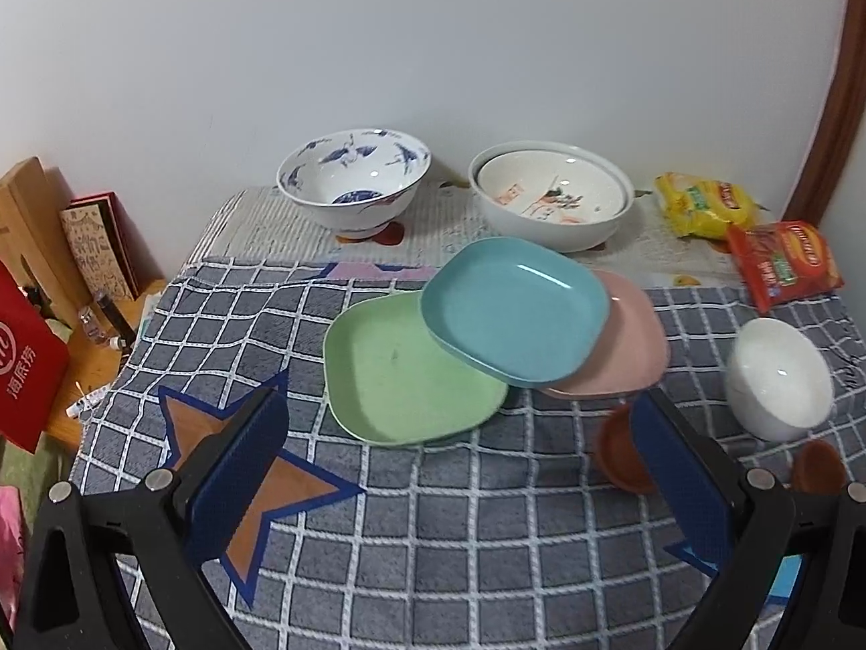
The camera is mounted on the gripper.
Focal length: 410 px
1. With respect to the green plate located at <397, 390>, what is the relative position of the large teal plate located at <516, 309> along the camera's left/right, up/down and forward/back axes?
4.0 inches right, then 2.6 inches up, then 0.9 inches forward
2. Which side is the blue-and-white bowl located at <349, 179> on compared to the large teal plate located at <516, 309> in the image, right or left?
left
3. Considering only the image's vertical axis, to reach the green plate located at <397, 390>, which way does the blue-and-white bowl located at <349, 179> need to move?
down
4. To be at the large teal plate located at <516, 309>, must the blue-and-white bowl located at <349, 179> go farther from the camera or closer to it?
closer
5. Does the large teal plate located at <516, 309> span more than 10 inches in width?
no
